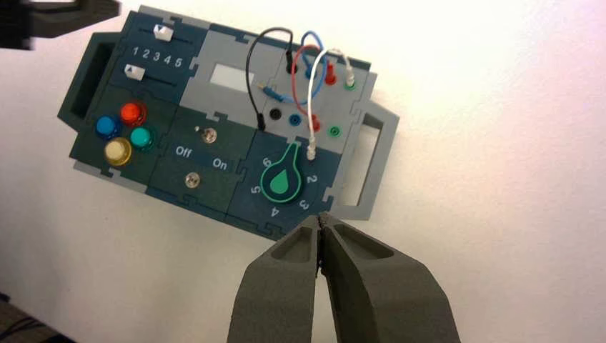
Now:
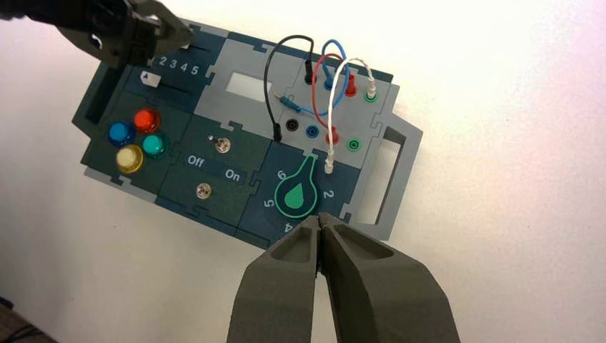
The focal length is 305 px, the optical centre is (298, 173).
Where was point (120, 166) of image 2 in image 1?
[109, 159]
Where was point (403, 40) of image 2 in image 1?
[381, 27]
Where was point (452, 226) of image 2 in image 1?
[430, 205]
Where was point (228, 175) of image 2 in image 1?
[215, 164]
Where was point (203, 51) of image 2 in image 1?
[185, 43]
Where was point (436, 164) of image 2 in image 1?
[415, 147]
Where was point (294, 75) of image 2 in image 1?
[276, 65]
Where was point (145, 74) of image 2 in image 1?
[129, 67]
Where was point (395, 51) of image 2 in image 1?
[374, 38]
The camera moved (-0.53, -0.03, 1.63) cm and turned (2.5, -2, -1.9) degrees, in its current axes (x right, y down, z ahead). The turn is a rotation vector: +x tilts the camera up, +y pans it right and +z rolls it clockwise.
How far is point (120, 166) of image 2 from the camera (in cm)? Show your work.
Same point in image 1: (109, 159)
Lens distortion: small
Corrected for the turn = (109, 159) rotated by (-2.5, 2, 1.9) degrees = (124, 167)
Parallax in x = 124 - 120 = 4 px, too small to triangulate
Depth ≈ 34.0 cm
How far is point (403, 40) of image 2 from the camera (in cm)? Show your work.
Same point in image 1: (381, 27)
Lens distortion: small
Corrected for the turn = (381, 27) rotated by (-2.5, 2, 1.9) degrees = (395, 45)
Parallax in x = 395 - 403 = -8 px, too small to triangulate
Depth ≈ 41.9 cm
